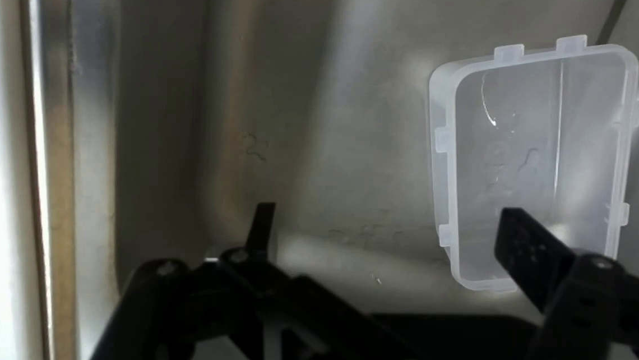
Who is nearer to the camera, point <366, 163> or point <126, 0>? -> Point <126, 0>
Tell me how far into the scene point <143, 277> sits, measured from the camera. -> 103 millimetres
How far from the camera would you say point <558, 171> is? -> 368 millimetres
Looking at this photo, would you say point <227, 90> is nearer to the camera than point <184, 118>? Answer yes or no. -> No
